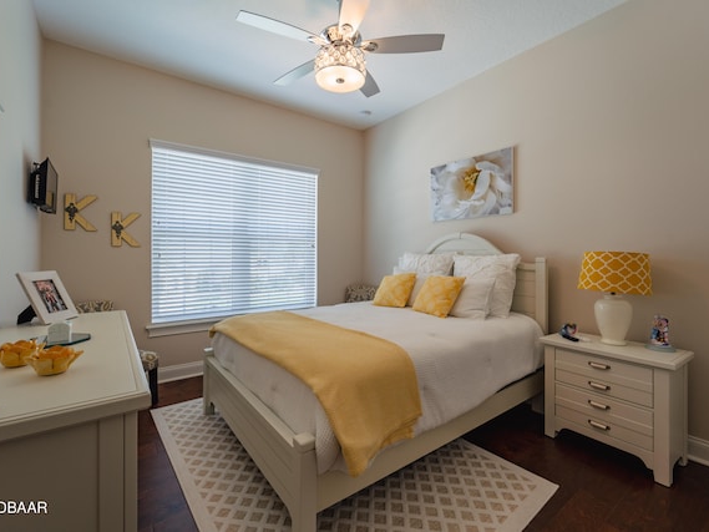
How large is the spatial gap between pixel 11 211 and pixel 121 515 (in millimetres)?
1810

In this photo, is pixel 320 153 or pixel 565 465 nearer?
pixel 565 465

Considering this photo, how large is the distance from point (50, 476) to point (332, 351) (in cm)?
103

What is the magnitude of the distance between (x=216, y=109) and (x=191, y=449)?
3.05 meters

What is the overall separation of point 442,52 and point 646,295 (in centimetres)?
235

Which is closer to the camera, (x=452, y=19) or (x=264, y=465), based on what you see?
(x=264, y=465)

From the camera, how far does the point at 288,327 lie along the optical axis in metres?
2.09

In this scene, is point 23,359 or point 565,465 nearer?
point 23,359

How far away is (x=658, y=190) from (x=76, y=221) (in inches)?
168

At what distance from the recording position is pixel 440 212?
3466 millimetres

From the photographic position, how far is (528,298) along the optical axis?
272 cm

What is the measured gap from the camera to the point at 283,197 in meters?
3.88

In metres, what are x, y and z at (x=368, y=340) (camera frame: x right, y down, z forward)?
(0.07, 0.39, 1.77)

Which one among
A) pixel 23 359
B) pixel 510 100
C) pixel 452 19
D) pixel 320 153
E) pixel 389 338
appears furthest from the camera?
pixel 320 153

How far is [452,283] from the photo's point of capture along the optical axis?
265cm

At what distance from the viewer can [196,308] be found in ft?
10.9

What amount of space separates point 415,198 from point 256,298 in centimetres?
211

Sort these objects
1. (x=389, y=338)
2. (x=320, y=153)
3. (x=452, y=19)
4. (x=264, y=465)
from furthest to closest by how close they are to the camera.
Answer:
(x=320, y=153), (x=452, y=19), (x=389, y=338), (x=264, y=465)

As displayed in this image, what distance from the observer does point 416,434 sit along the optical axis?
1.59 metres

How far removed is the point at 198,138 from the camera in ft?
10.7

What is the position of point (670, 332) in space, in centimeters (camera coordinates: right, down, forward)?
(198, 41, 216)

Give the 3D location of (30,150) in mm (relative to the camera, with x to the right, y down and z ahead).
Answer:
(-2149, -769, 2161)

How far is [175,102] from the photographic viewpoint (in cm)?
313
